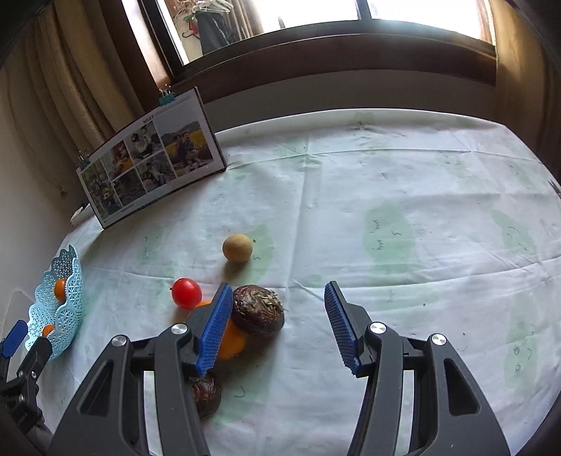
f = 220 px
- Suppose a half-photo thumbnail must include the red fruit @ column 187, row 292. Which half, left or right, should it show?
- Left.
- If the photo were flipped horizontally, which side would the red fruit @ column 187, row 292 be on, left or right?
- Right.
